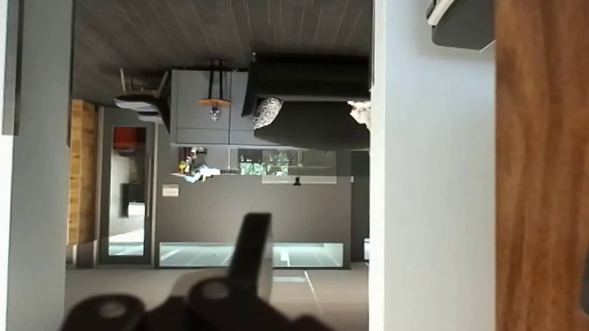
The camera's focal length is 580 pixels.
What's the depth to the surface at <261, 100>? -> 548cm
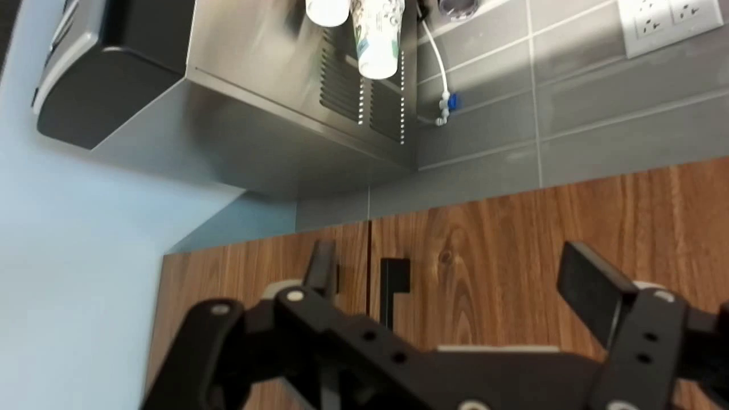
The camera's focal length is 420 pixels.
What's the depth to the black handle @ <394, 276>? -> 40cm
